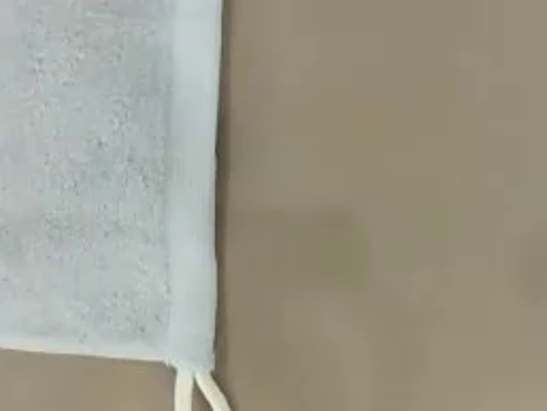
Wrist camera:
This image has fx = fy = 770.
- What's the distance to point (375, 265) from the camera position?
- Around 10.7 in.
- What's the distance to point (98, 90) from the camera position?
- Around 10.6 in.
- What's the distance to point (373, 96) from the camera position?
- Around 10.3 in.
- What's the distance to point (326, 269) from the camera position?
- Around 10.8 in.
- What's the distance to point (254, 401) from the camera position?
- Around 11.3 in.
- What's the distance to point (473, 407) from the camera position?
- Around 10.9 in.
